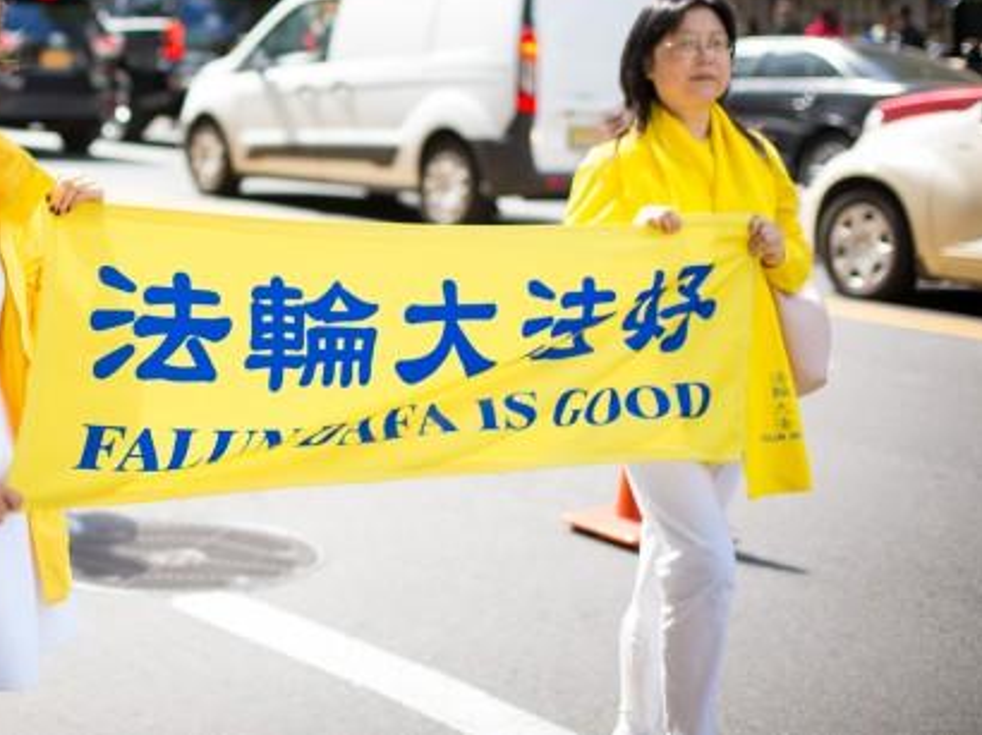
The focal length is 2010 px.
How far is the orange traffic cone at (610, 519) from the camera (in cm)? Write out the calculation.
Edges: (619, 468), (619, 548)
Actual span ~ 26.2 cm
Span in the image = 548 - 468 = 80 px
Distance = focal length * actual span / span in the image = 2010 * 26.2 / 80 = 658.3 cm
